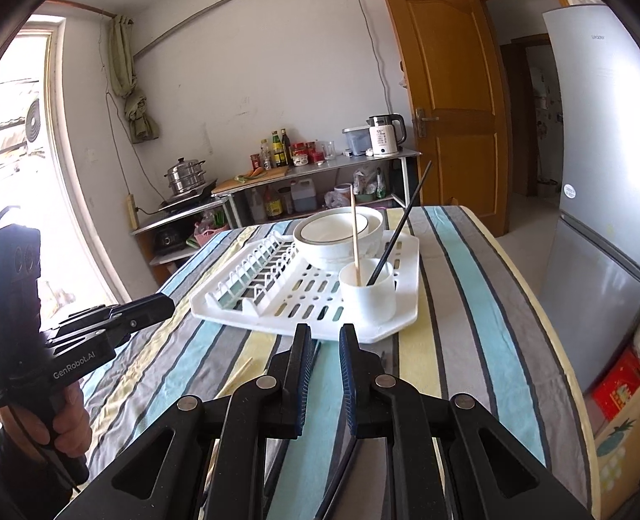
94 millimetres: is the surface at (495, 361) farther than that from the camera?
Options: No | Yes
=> Yes
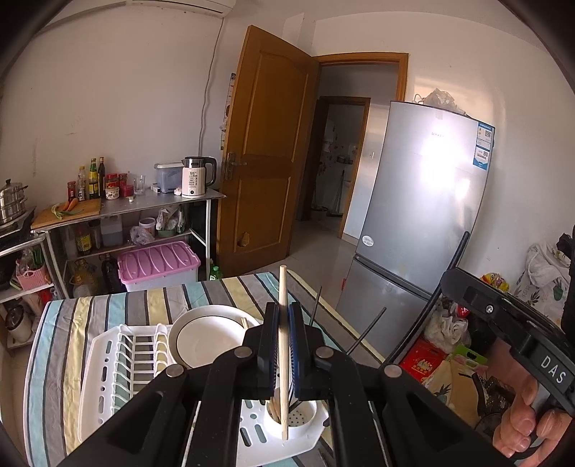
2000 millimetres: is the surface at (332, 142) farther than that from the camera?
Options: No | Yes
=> Yes
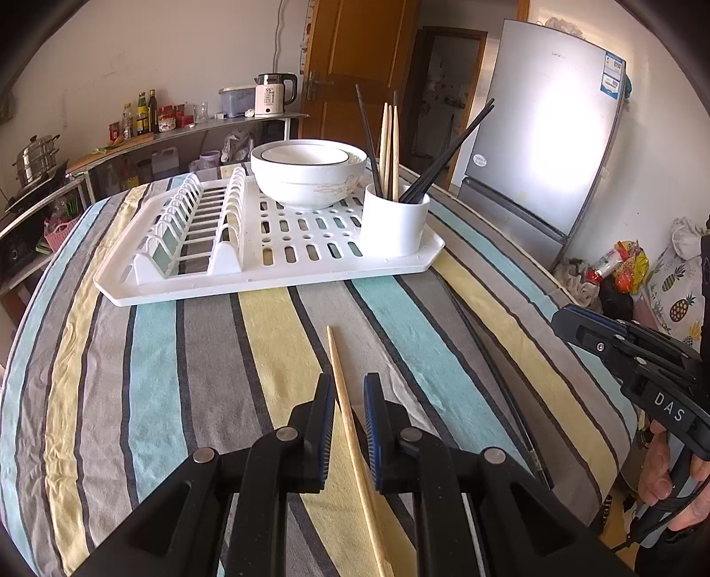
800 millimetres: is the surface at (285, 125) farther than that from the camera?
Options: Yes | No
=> Yes
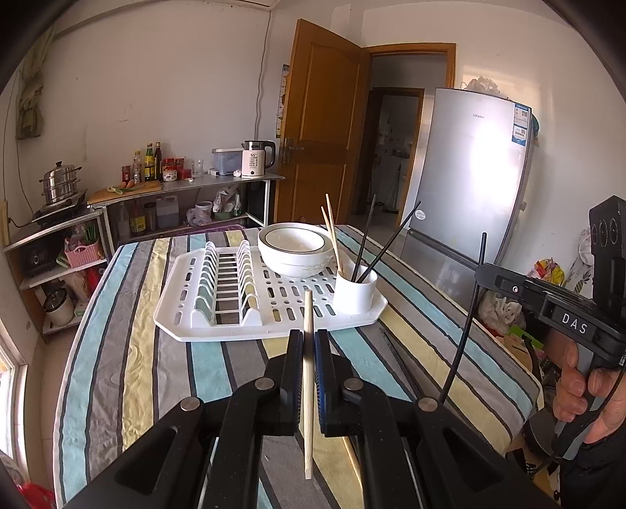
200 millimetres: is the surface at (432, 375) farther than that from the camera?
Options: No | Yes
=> Yes
